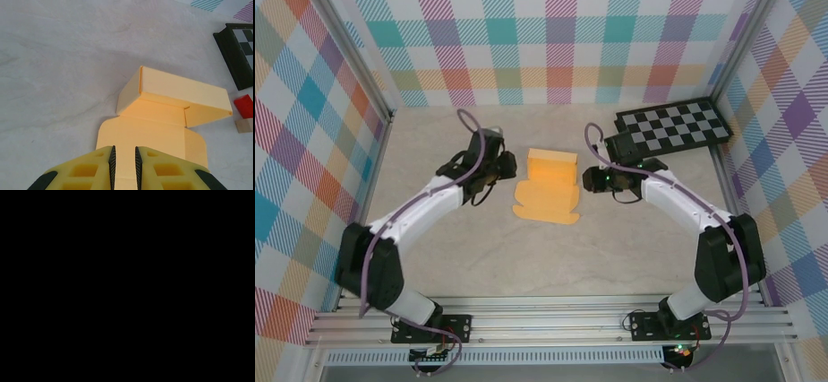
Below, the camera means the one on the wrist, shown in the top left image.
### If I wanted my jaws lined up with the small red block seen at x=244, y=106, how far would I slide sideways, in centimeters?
Right by 28.8 centimeters.

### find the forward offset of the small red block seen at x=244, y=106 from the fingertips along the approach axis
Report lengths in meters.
About 0.252 meters.

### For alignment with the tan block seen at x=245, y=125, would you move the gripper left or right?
Right.

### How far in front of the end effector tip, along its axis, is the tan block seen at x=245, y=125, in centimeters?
About 21.3 centimeters.

